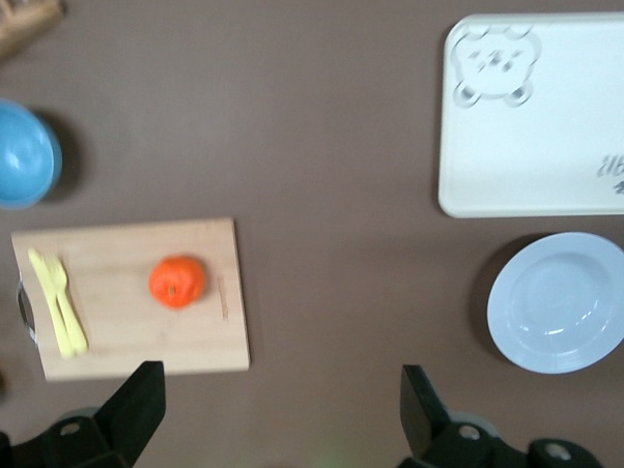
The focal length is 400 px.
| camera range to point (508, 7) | 53.0 cm |
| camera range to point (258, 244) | 60.0 cm |
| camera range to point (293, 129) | 56.4 cm |
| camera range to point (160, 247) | 58.8 cm |
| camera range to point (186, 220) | 59.2 cm |
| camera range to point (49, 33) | 53.7 cm |
